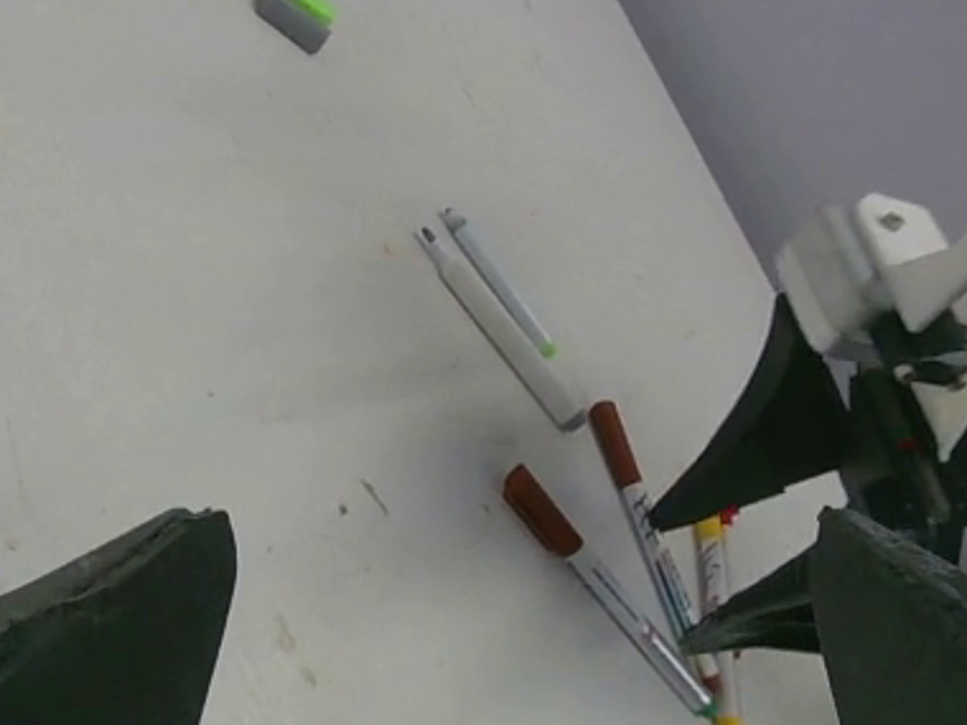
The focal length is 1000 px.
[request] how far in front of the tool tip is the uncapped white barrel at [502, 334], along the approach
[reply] 22.6cm.
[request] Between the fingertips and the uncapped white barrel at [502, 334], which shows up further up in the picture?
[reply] The uncapped white barrel at [502, 334].
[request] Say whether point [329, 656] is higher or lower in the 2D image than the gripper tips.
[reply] Lower.
